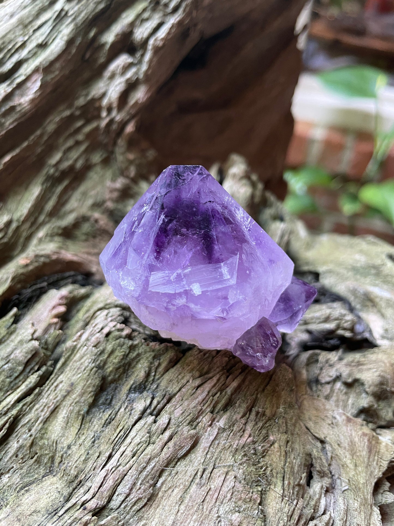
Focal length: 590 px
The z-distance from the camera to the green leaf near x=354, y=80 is 0.556 metres.
